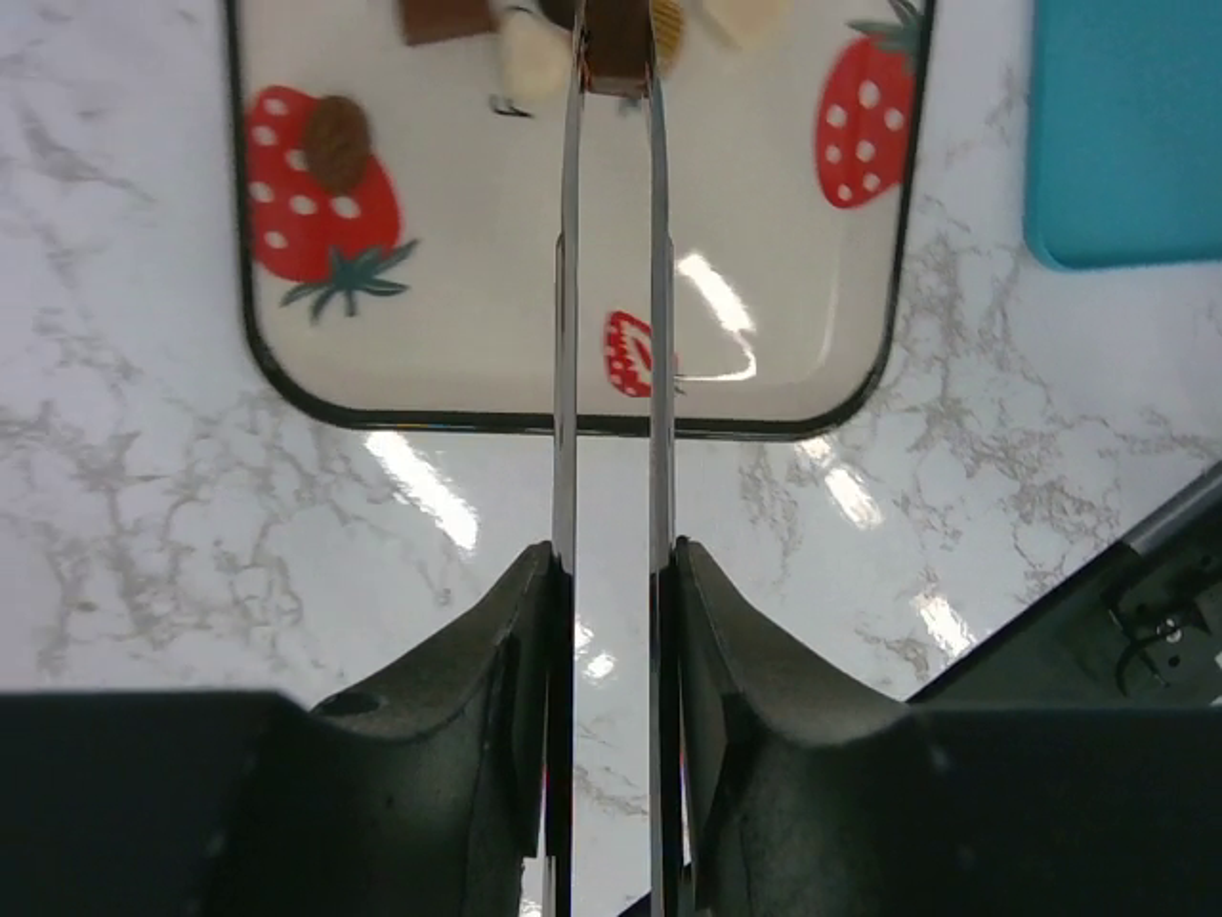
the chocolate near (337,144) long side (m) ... 0.035
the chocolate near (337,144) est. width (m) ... 0.025
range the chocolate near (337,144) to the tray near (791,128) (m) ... 0.181
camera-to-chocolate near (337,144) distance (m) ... 0.282
